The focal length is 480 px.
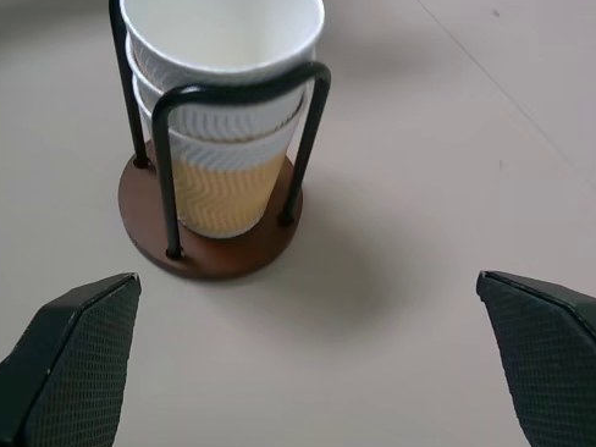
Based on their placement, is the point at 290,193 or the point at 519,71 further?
the point at 519,71

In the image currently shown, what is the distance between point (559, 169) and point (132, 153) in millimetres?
283

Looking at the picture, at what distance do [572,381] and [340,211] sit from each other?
0.22 meters

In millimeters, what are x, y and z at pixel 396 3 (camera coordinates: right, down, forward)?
(81, -183, 412)

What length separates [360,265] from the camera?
0.895 ft

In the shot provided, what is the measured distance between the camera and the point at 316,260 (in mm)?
270

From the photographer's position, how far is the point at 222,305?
248 mm

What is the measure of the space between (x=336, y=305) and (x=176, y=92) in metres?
0.15

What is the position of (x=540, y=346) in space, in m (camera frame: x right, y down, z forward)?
(0.041, 0.021, 0.084)

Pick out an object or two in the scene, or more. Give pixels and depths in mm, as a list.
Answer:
- cups (222,128): 174 mm
- holder (210,253): 253 mm

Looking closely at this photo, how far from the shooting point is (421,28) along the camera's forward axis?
0.40 meters

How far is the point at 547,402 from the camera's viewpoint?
81 millimetres

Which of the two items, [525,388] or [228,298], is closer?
[525,388]

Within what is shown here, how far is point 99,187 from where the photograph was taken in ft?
0.89

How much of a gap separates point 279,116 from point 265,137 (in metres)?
0.01

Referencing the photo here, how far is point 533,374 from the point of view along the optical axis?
0.09 metres

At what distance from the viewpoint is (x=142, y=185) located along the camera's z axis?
0.27 m

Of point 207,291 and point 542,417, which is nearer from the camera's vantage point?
point 542,417
